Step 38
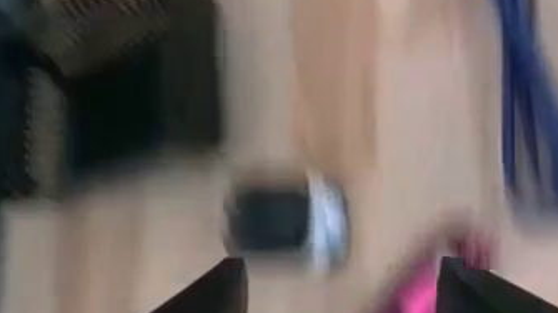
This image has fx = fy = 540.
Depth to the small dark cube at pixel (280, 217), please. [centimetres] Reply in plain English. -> Estimated at 19cm.
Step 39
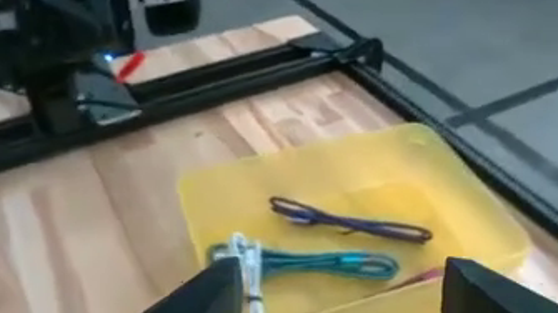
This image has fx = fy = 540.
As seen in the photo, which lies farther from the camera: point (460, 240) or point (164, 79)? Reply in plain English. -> Point (164, 79).
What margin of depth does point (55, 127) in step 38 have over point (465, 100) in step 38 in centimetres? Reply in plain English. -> Roughly 12cm.
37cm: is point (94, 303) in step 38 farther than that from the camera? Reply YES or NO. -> NO
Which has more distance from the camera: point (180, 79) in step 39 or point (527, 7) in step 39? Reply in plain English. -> Point (527, 7) in step 39 is more distant.
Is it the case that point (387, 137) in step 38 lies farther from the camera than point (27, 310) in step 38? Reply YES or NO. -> NO
